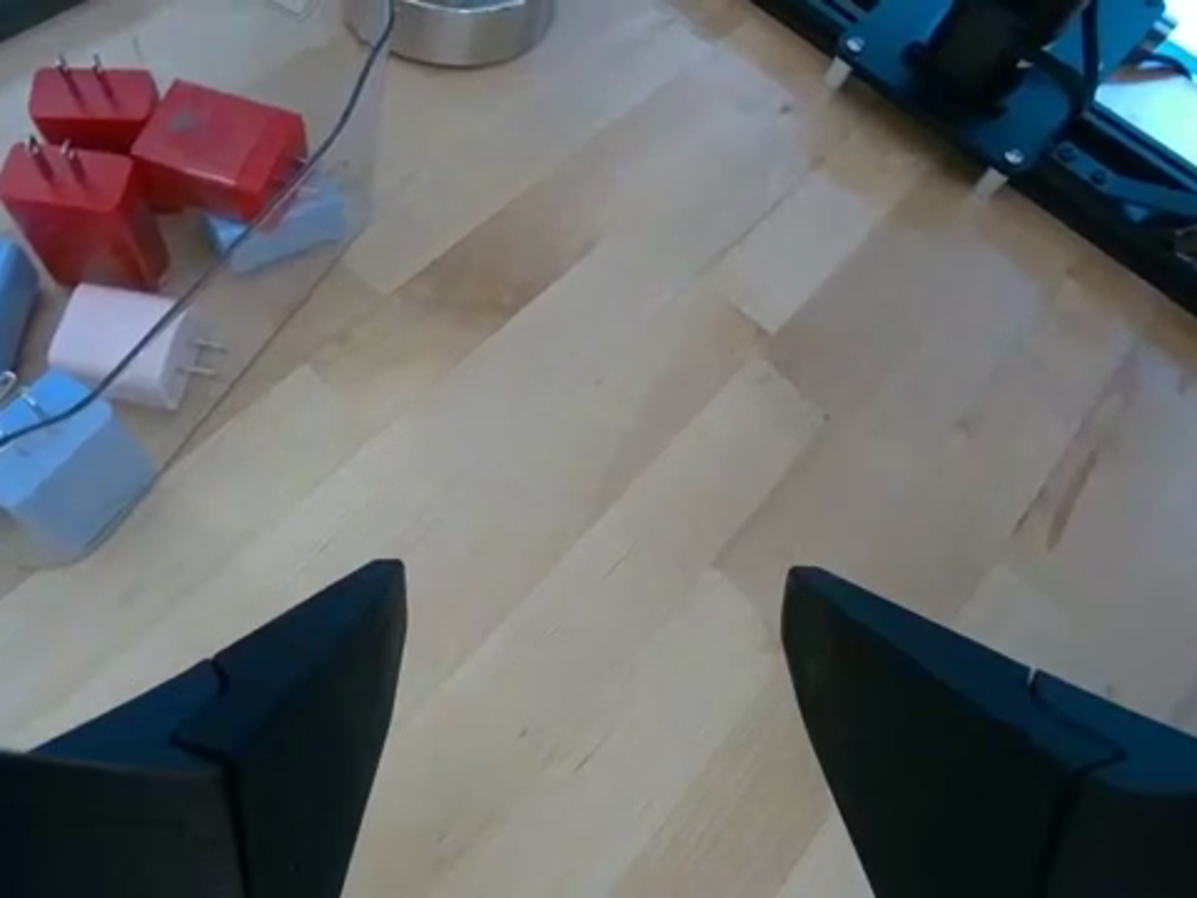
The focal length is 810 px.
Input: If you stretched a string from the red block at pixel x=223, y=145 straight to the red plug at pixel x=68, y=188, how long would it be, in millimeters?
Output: Somewhere around 60 mm.
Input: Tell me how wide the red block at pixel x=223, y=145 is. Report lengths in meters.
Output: 0.059 m, roughly.
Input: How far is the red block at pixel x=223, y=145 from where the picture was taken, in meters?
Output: 0.323 m from the camera.
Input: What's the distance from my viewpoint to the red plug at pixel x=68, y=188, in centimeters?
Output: It's 30.5 cm away.
